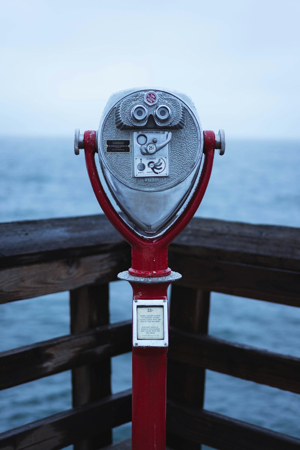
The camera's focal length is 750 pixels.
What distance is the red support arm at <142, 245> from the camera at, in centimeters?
203.7 cm.

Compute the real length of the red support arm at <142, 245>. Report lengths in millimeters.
Around 427 mm, longest side.

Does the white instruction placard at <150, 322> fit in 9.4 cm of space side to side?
yes

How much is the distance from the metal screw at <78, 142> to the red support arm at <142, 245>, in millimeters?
I'd say 328 mm.

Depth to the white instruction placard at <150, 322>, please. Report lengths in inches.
I'd say 80.6 in.

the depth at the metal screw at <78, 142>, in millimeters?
It's 1987 mm away.

